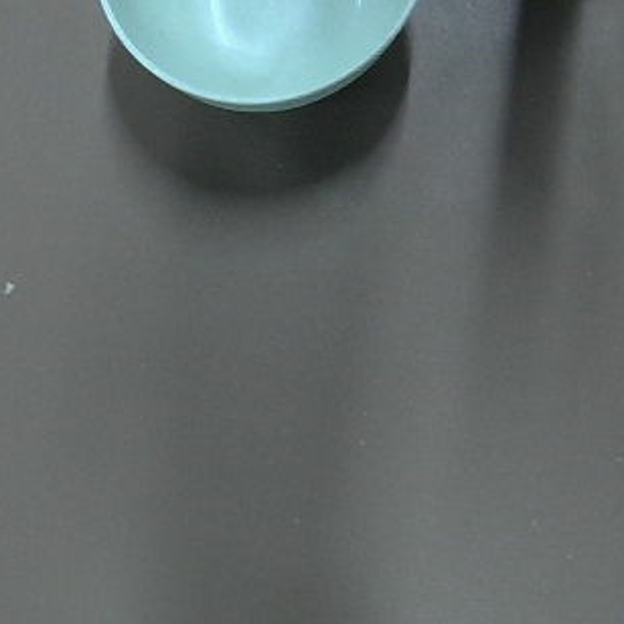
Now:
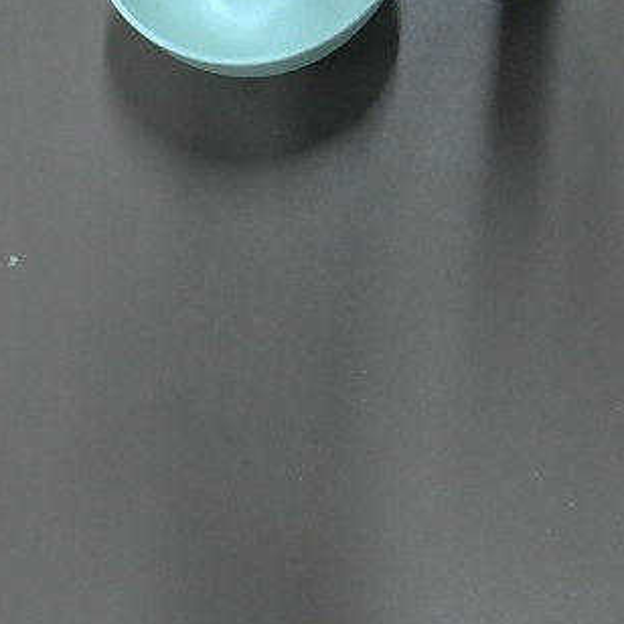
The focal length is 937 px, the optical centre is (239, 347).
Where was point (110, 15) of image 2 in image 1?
[112, 41]
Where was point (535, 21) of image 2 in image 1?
[550, 59]
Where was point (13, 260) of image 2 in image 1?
[9, 287]
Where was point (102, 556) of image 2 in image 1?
[93, 592]
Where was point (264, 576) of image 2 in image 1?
[257, 618]
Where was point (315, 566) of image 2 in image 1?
[308, 609]
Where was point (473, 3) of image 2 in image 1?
[486, 38]
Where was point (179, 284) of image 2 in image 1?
[178, 318]
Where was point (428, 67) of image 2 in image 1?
[438, 103]
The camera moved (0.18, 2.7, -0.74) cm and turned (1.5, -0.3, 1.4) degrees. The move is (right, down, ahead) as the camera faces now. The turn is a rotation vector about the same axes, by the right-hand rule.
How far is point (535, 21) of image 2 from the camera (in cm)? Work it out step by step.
Same point in image 1: (550, 59)
Lens distortion: small
Corrected for the turn = (550, 59) rotated by (-1.5, 0.3, -1.4) degrees = (546, 78)
Disparity in y = 78 − 21 = 57 px
Pixels from centre = 78 − 347 = -269 px
Depth = (focal length × move down − pixels from centre × move ahead) / disparity = (937 × 2.7 − (-269) × (-0.74)) / 57 = (2529.9 − 199.06) / 57 = 2330.84 / 57 = 40.9 cm
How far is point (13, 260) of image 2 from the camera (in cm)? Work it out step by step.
Same point in image 1: (9, 287)
Lens distortion: small
Corrected for the turn = (9, 287) rotated by (-1.5, 0.3, -1.4) degrees = (13, 317)
Disparity in y = 317 − 260 = 57 px
Pixels from centre = 317 − 347 = -30 px
Depth = (focal length × move down − pixels from centre × move ahead) / disparity = (937 × 2.7 − (-30) × (-0.74)) / 57 = (2529.9 − 22.2) / 57 = 2507.7 / 57 = 44.0 cm
